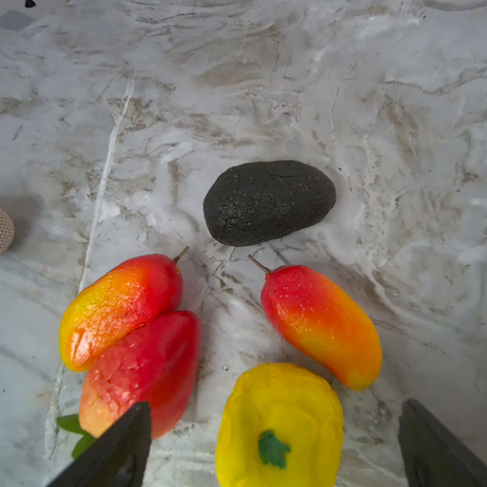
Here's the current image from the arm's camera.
Input: Reading the image from right to left, which do you come to first, the strawberry @ (x=143, y=371) or the yellow citrus @ (x=278, y=434)?
Output: the yellow citrus
Input: Which way does the yellow citrus @ (x=278, y=434) slide in the picture if it's pulled away from the strawberry @ (x=143, y=371), right or left?
Output: right
